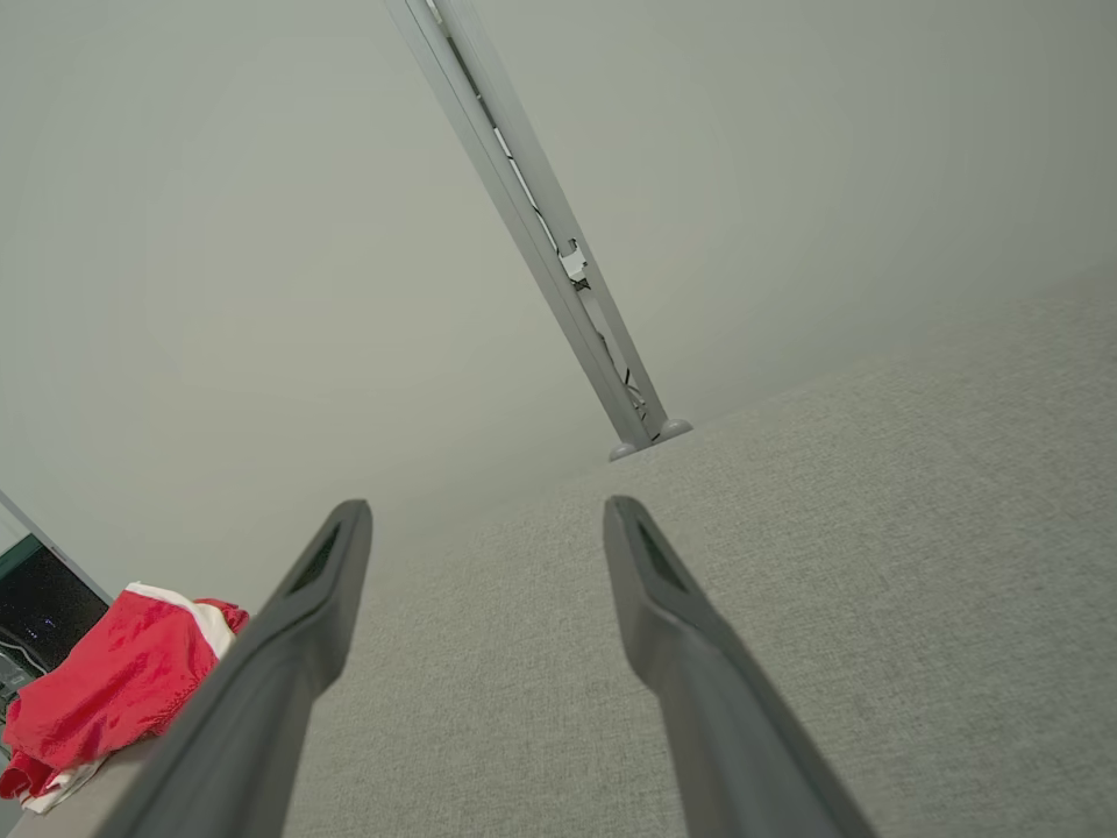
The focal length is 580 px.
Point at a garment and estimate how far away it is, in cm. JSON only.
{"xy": [114, 687], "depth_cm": 49.1}
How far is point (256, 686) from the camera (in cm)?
6.9
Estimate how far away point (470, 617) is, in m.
0.37
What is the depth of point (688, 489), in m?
0.37
